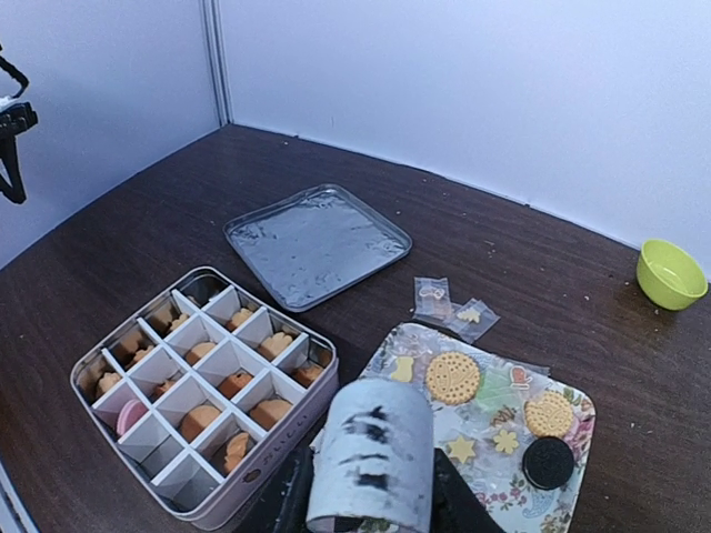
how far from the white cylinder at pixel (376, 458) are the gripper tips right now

The fingertips are 3.4 centimeters from the white cylinder at pixel (376, 458).

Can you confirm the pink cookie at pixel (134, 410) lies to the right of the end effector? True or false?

false

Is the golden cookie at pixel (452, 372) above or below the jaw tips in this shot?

In the shot, the golden cookie at pixel (452, 372) is above the jaw tips.

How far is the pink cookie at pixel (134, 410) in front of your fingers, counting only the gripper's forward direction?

Approx. 11.9 centimeters.

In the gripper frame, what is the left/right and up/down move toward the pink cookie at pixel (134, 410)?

Aligning the claw with the pink cookie at pixel (134, 410) in the end effector's frame takes 18.4 centimeters left and 12.2 centimeters down.

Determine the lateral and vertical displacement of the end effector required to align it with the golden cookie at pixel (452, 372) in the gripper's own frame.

Aligning the claw with the golden cookie at pixel (452, 372) in the tool frame takes 7.8 centimeters right and 12.5 centimeters down.

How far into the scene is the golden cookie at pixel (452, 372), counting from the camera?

Depth: 31.3 centimeters.

